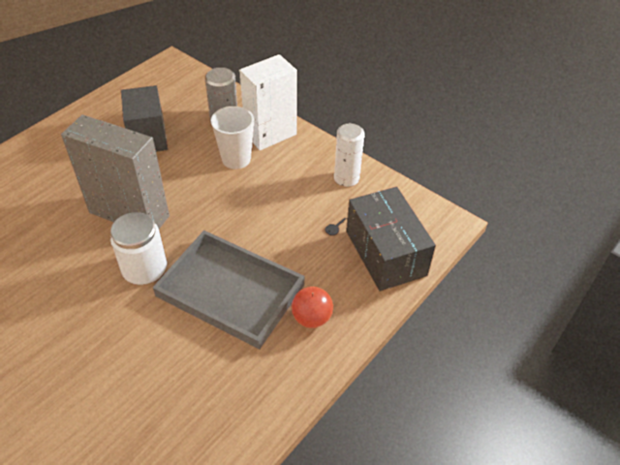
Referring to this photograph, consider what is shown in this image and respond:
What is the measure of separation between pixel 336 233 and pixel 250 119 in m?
0.307

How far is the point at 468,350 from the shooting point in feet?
7.112

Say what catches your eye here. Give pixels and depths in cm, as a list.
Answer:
- jar [138, 248]: 111.2 cm
- box [389, 238]: 115.0 cm

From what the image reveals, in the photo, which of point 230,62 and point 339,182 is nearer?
point 339,182

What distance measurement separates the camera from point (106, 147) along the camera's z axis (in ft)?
3.679

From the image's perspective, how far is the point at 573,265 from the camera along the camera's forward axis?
241.1cm

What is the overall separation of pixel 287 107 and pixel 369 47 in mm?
2066

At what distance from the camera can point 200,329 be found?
1129 mm

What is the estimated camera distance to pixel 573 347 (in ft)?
6.828

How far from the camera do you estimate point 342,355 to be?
3.614 ft

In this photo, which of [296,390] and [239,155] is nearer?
[296,390]

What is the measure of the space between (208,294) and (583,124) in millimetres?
2363

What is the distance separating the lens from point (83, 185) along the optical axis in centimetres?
123.4

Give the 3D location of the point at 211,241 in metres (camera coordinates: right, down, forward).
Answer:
(-0.190, 0.018, 1.244)

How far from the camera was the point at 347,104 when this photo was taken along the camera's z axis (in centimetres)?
301.0

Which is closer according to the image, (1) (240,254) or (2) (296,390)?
(2) (296,390)

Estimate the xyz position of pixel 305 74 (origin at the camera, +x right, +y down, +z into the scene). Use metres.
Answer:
(-0.021, -0.777, 3.156)

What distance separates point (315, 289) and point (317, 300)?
2.6 centimetres
